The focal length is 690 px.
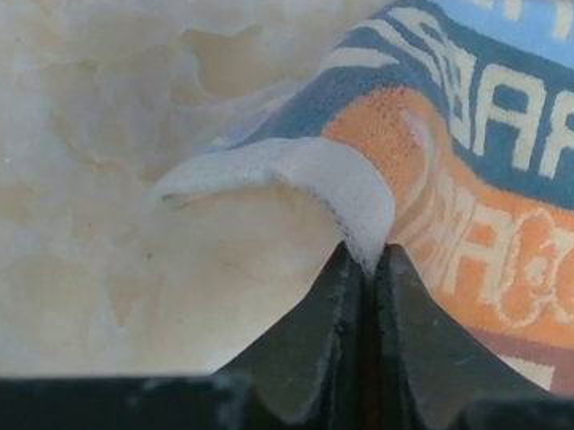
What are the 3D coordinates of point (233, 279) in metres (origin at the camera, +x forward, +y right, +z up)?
(0.280, -0.020, -0.025)

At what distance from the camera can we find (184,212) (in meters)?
0.275

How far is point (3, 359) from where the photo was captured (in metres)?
0.267

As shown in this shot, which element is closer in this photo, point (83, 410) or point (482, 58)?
point (83, 410)

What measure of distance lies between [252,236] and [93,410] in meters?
0.245

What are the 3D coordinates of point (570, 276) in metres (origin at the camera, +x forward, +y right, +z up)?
(0.306, 0.130, -0.028)

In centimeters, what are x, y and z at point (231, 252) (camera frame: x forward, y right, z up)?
(27.9, -2.1, -1.4)

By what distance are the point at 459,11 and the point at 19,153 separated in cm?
18.4

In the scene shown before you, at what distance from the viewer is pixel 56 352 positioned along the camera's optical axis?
0.885ft

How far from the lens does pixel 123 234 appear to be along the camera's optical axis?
271 mm

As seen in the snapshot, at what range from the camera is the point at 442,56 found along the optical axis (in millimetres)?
277

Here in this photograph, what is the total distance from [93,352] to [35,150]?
0.257 ft

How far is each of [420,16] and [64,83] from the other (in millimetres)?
140

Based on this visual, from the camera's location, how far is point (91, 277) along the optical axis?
0.270 metres

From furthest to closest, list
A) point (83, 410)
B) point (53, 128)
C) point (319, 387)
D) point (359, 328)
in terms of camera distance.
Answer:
point (53, 128)
point (359, 328)
point (319, 387)
point (83, 410)

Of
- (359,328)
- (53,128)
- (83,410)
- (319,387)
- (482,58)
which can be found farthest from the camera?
(482,58)

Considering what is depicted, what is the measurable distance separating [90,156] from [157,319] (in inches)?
2.63

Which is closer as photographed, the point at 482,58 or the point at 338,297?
the point at 338,297

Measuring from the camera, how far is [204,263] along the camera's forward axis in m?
0.278

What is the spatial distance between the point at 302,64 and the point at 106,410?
25.4cm

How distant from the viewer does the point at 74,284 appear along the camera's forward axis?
269mm

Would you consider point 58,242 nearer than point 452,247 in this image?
Yes

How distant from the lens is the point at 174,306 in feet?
0.909
